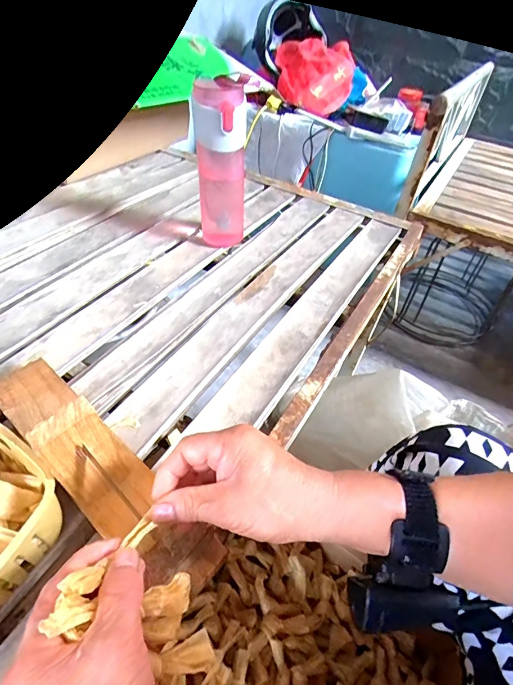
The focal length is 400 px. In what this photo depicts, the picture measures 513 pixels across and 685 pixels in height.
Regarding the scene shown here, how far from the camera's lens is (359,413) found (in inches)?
24.54

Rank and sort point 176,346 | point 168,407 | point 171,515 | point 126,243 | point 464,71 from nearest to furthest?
point 171,515 → point 168,407 → point 176,346 → point 126,243 → point 464,71

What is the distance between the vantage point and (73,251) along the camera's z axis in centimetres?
59.2

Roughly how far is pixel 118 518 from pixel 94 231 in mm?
479

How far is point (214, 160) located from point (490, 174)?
0.914 meters

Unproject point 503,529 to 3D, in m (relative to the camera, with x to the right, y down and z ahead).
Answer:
(0.154, 0.117, 0.247)

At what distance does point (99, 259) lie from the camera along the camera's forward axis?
58.3cm

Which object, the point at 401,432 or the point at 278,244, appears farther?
the point at 278,244

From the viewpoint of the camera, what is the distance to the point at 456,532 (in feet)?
0.821

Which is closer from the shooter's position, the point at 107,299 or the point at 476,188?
the point at 107,299

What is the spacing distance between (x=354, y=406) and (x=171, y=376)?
12.91 inches

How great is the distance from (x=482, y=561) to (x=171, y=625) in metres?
0.193

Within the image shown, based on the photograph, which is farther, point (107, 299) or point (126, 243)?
point (126, 243)

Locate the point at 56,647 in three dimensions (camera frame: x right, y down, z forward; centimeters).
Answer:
(-10.0, 15.2, 19.7)

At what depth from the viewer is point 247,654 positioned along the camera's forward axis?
0.394 meters

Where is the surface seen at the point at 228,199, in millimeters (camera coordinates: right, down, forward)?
(-42, -210, 583)

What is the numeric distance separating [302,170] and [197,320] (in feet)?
2.775

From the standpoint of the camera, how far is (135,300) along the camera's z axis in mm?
533

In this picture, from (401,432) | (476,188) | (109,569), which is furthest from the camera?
(476,188)

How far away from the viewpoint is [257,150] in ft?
4.045

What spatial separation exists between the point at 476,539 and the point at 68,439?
0.268 m

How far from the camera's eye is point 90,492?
0.310 m

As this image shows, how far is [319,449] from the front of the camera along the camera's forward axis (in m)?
0.680
